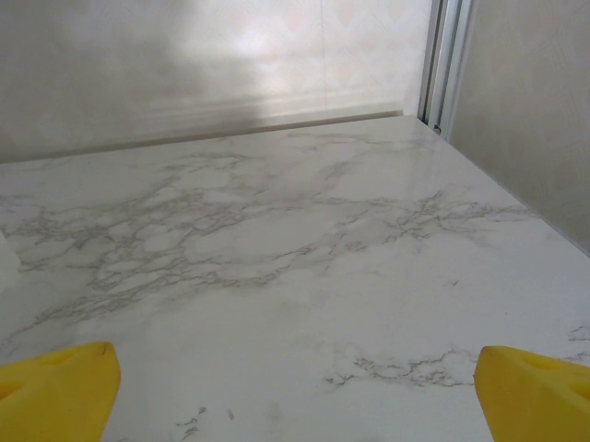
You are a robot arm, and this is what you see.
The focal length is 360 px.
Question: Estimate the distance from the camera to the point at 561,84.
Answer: around 0.310 meters

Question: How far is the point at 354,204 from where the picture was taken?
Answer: around 0.320 meters

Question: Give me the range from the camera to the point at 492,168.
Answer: around 0.417 meters

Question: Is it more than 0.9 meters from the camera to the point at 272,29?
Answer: no

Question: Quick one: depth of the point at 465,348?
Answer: around 0.201 meters

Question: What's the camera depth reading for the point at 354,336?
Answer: around 0.212 meters

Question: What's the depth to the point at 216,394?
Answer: around 0.188 meters

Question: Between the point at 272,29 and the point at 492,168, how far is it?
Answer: around 0.304 meters

